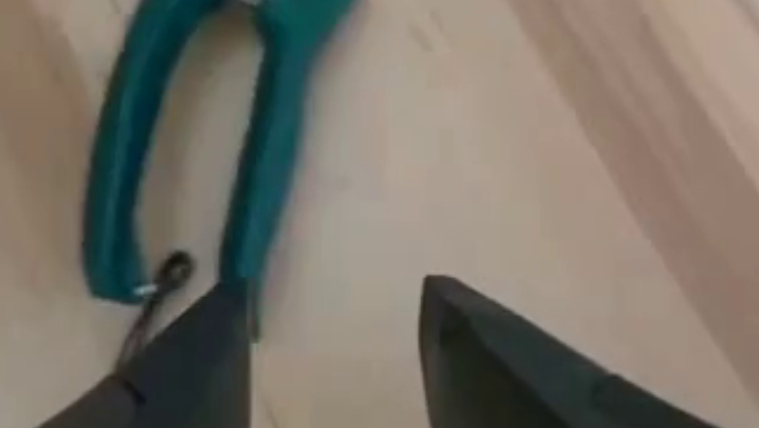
Robot, how far up or down in your own frame do you need to shift to line up with the green-handled pruning shears at (276, 104)? Report lengths in cm.
0.8 centimetres up.

How far is the green-handled pruning shears at (276, 104) from where the picture was taken? Report lengths in cm.
18.5 centimetres.

How far is the green-handled pruning shears at (276, 104) laterally from where the fingertips are? Report lengths in cm.
0.9 centimetres to the left.

